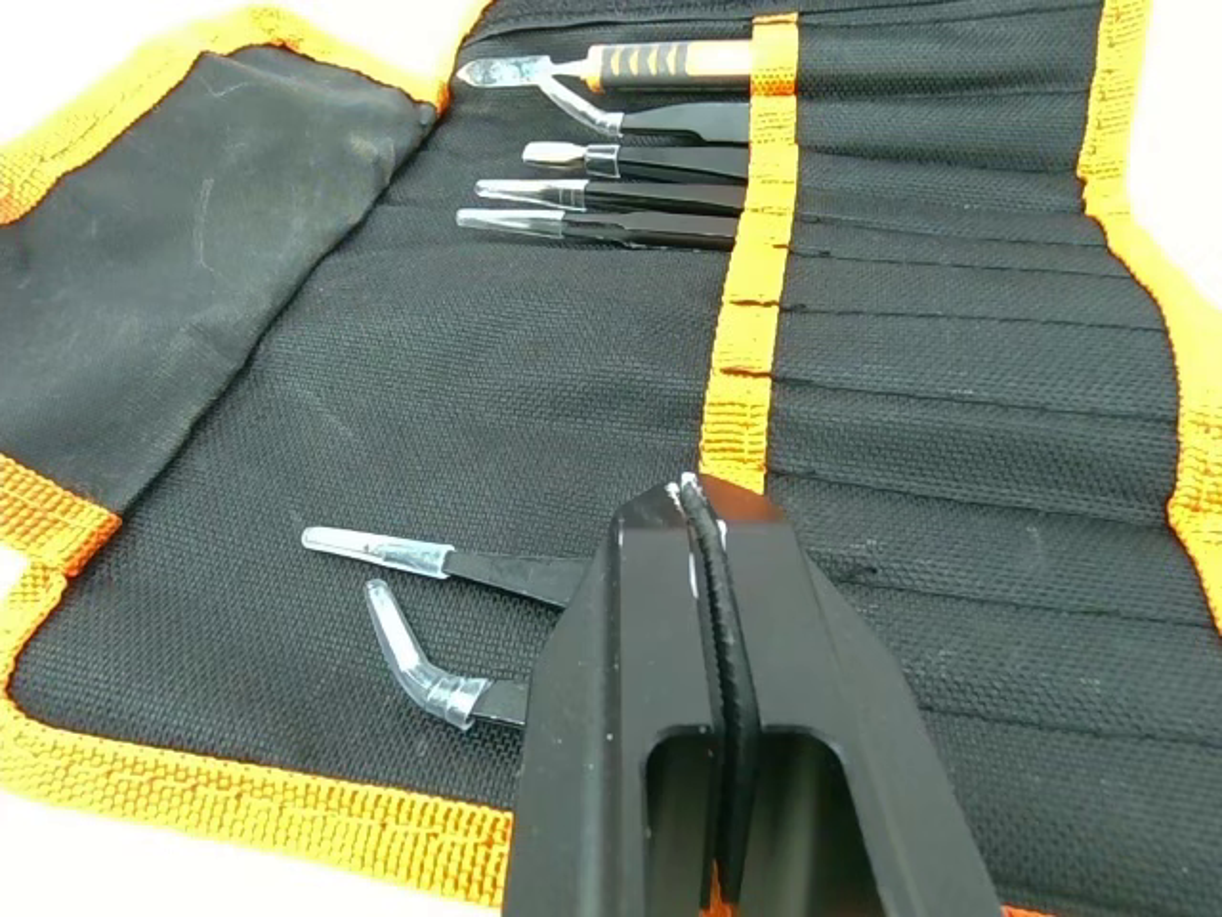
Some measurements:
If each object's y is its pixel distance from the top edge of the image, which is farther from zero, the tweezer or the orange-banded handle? the tweezer
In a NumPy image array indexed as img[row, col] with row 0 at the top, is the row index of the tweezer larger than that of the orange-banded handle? yes
